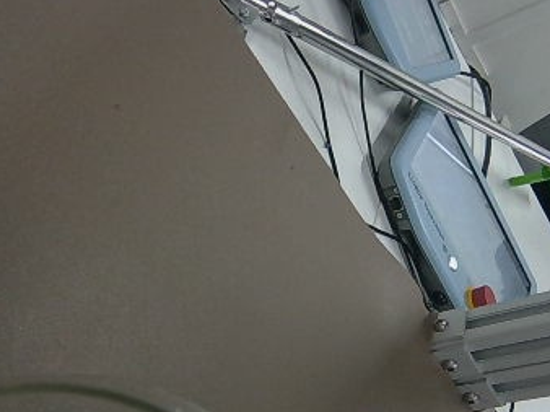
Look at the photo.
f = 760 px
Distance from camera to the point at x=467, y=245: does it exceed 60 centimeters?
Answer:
Yes.
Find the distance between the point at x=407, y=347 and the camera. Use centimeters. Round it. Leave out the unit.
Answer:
46
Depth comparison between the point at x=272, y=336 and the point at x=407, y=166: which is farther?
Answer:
point at x=407, y=166
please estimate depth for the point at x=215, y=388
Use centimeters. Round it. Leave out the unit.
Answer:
31
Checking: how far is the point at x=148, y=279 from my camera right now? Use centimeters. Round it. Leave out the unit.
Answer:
30
